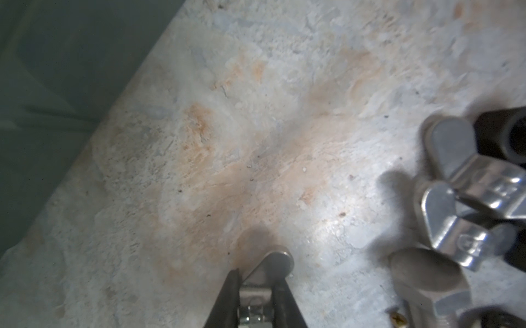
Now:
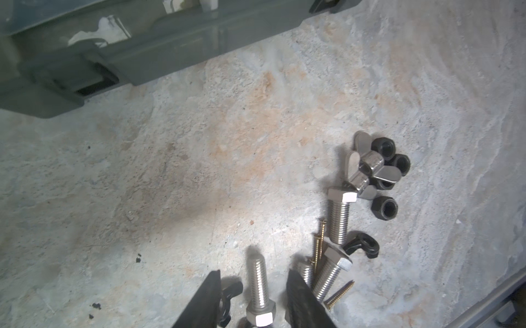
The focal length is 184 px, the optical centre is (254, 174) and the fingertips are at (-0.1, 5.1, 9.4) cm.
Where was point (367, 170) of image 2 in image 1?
[479, 207]
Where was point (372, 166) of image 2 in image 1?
[492, 201]
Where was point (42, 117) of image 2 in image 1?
out of view
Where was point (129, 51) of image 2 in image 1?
out of view
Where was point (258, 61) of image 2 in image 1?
[166, 95]
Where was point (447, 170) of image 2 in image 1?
out of view
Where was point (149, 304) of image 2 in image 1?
out of view
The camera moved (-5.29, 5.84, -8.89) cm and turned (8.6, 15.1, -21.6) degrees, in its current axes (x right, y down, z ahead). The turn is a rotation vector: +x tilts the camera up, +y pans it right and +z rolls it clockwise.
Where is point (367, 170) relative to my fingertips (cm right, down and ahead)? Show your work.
In image 1: (479, 207)
Lens distortion: small
With the camera's turn undone = (479, 207) rotated by (-8.6, -15.1, 21.6) degrees = (370, 286)
Parallax in y = 286 - 170 = 116 px
Pixels from centre = 286 - 174 = 112 px
Depth = (focal length * move down - pixels from centre * move ahead) / parallax = (184 * 5.84 - 112 * (-8.89)) / 116 = (1074.56 - (-995.68)) / 116 = 2070.24 / 116 = 17.8 cm
Right of the camera: about 11.1 cm
Down from the camera: about -0.4 cm
From the fingertips = (right, down, depth) - fingertips = (11.1, -0.4, 17.8) - (-0.1, 5.1, 9.4) = (11.2, -5.5, 8.4) cm
Would the fingertips close on that exact spot? no
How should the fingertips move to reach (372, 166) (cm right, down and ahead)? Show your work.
In image 1: (492, 201)
Lens distortion: small
With the camera's turn undone = (492, 201) rotated by (-8.6, -15.1, 21.6) degrees = (379, 283)
Parallax in y = 283 - 166 = 117 px
Pixels from centre = 283 - 174 = 109 px
Depth = (focal length * move down - pixels from centre * move ahead) / parallax = (184 * 5.84 - 109 * (-8.89)) / 117 = (1074.56 - (-969.01)) / 117 = 2043.57 / 117 = 17.5 cm
Right of the camera = (x - centre x) * depth / focal length = (372 - 254) * 17.5 / 184 = 11.2 cm
Down from the camera = (y - centre y) * depth / focal length = (166 - 174) * 17.5 / 184 = -0.8 cm
From the fingertips = (right, down, depth) - fingertips = (11.2, -0.8, 17.5) - (-0.1, 5.1, 9.4) = (11.3, -5.9, 8.1) cm
Would the fingertips close on that exact spot? no
